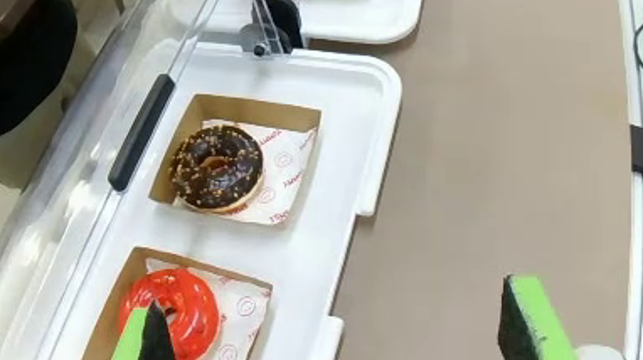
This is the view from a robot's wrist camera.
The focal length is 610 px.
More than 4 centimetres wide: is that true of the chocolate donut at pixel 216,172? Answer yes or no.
Yes
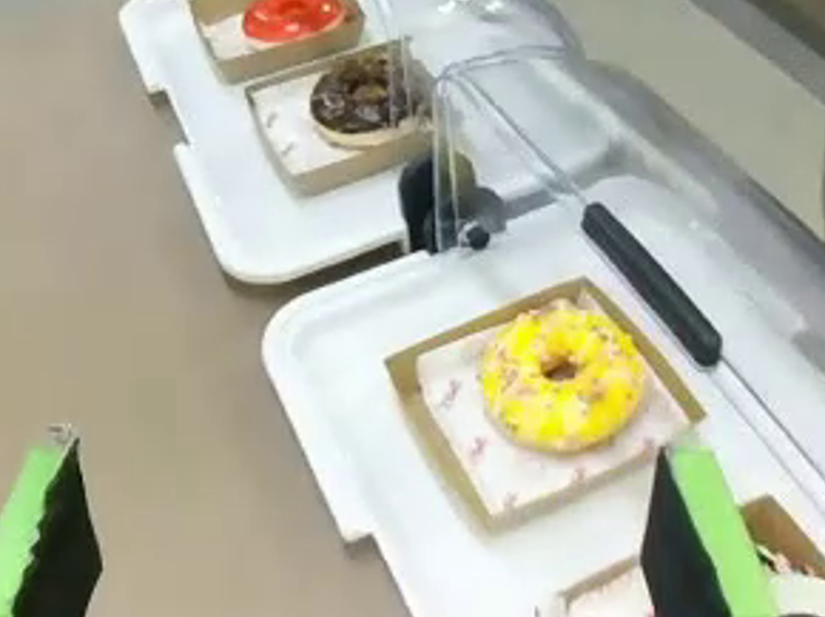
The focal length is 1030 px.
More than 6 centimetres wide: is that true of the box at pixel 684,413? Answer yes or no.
Yes
